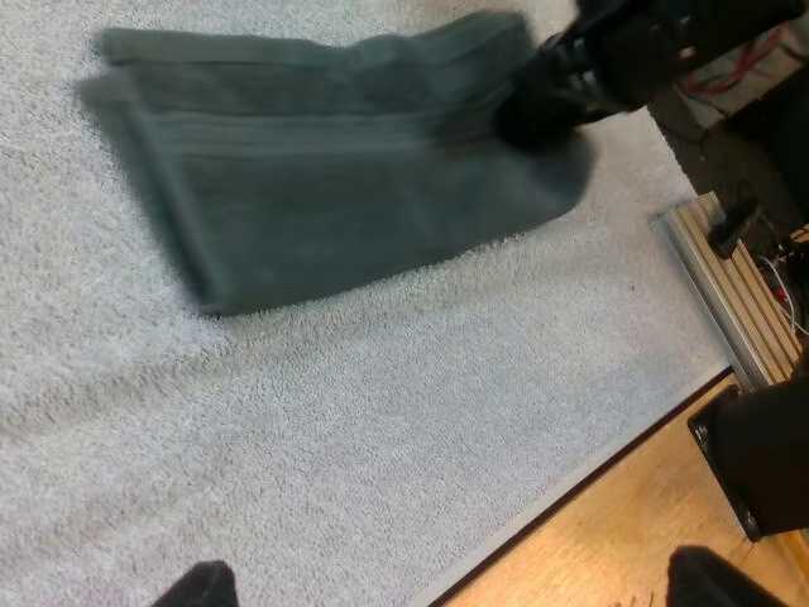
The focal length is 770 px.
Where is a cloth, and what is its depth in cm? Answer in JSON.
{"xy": [305, 170], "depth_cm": 37.4}
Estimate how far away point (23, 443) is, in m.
0.267
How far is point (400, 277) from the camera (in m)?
0.396
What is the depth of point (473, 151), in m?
0.449
